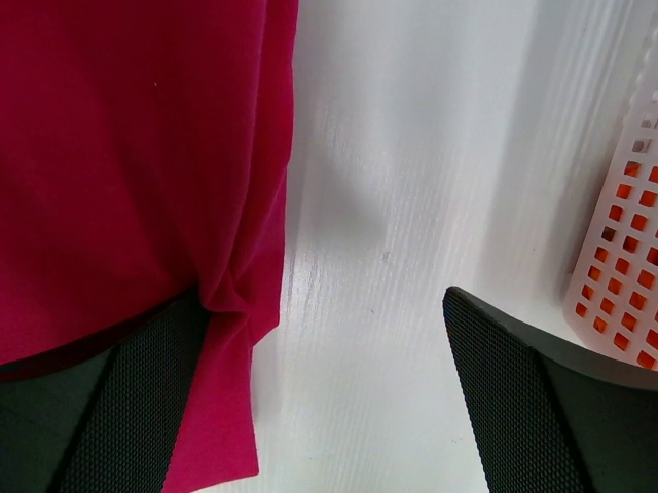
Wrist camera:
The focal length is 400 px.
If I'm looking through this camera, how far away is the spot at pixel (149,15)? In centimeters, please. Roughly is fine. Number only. 11
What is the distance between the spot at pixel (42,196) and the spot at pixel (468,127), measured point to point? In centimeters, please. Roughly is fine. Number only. 16
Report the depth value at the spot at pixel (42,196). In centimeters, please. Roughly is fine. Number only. 12
